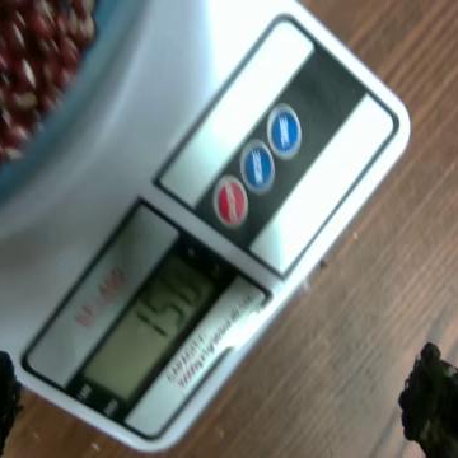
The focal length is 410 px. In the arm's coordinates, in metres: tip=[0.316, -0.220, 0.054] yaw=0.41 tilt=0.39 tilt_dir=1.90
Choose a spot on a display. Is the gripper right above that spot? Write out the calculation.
Display: pixel (174, 294)
Going straight down, the gripper lands at: (213, 321)
Error right in the picture: about -0.012 m
Error up in the picture: about 0.010 m
Picture right, in the arm's axes = (cos(yaw), sin(yaw)) = (cos(0.41), sin(0.41)) = (0.917, 0.399)
Picture up, in the arm's axes = (-sin(yaw), cos(yaw)) = (-0.399, 0.917)
Move = error right * picture right + error up * picture up = -0.012 * (0.917, 0.399) + 0.010 * (-0.399, 0.917) = (-0.015, 0.004) m
Goal = tip + move = (0.316, -0.220) + (-0.015, 0.004) = (0.301, -0.216) m
Distance to move = sqrt((-0.015)^2 + 0.004^2) = 0.016 m
Lined up (within 0.02 m)? 0.016 < 0.02, so yes
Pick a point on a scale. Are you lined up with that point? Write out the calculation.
Scale: pixel (126, 275)
Going straight down, the gripper lands at: (213, 321)
Error right in the picture: about -0.028 m
Error up in the picture: about 0.016 m
Picture right, in the arm's axes = (cos(yaw), sin(yaw)) = (cos(0.41), sin(0.41)) = (0.917, 0.399)
Picture up, in the arm's axes = (-sin(yaw), cos(yaw)) = (-0.399, 0.917)
Move = error right * picture right + error up * picture up = -0.028 * (0.917, 0.399) + 0.016 * (-0.399, 0.917) = (-0.032, 0.003) m
Goal = tip + move = (0.316, -0.220) + (-0.032, 0.003) = (0.284, -0.217) m
Distance to move = sqrt((-0.032)^2 + 0.003^2) = 0.032 m
Lined up (within 0.02 m)? 0.032 >= 0.02, so no
